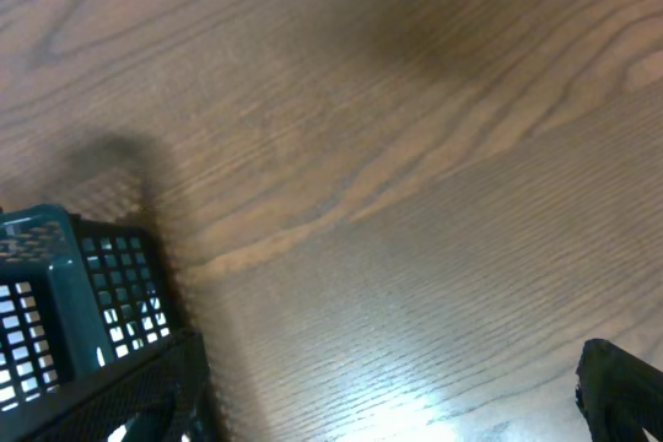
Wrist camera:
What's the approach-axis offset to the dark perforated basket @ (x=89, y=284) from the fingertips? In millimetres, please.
131 millimeters
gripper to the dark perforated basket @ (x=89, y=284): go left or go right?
left
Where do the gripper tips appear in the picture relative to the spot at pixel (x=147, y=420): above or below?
above
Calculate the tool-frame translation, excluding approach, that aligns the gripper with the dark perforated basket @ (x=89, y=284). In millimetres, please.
left by 185 millimeters, down by 66 millimeters
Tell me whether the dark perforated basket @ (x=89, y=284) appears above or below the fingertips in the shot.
above
